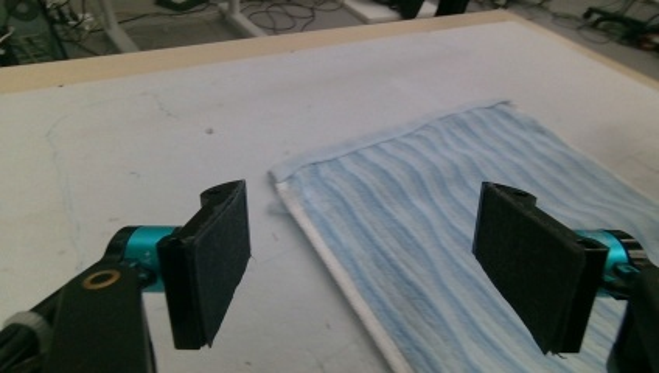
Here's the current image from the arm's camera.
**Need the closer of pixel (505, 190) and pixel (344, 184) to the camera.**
pixel (505, 190)

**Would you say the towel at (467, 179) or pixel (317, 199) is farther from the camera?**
the towel at (467, 179)

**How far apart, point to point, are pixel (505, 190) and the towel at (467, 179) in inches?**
6.4 inches

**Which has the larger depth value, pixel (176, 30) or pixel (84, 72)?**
pixel (176, 30)

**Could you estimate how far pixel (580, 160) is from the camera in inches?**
11.3 inches

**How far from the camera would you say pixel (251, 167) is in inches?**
8.8 inches

